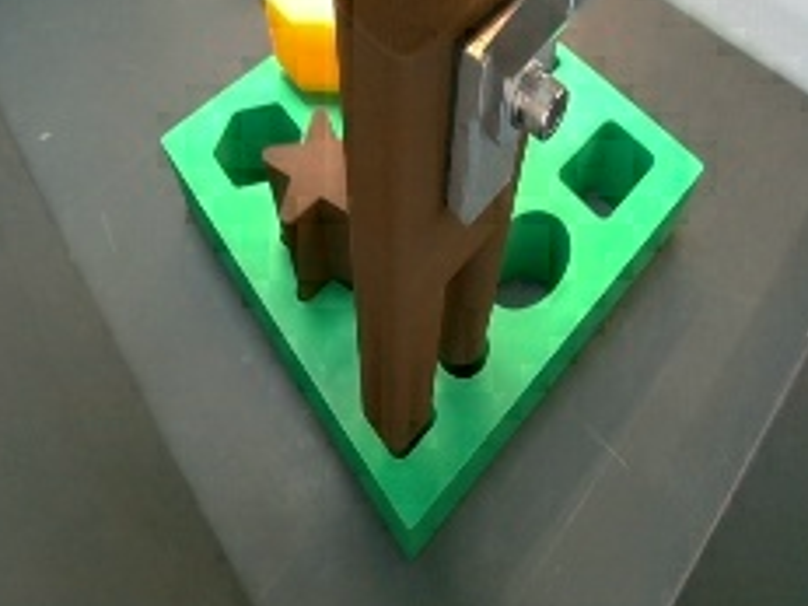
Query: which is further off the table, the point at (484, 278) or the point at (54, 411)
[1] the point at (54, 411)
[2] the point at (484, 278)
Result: 2
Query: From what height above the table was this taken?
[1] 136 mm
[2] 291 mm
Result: 2
